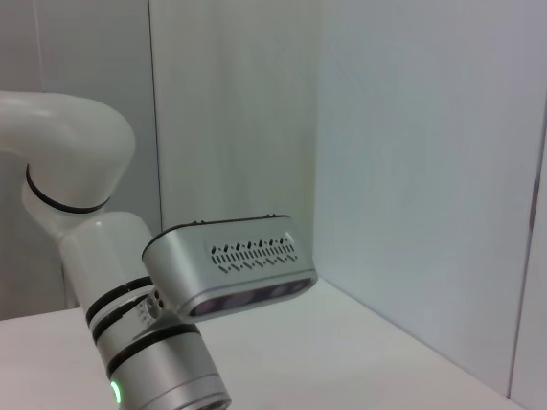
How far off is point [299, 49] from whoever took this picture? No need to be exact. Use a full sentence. From where the picture was taken, point [299, 49] is about 1172 mm away.
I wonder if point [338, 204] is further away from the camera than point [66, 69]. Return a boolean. False
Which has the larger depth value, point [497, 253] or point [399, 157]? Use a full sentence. Of point [497, 253] and point [399, 157], the camera is farther from point [399, 157].
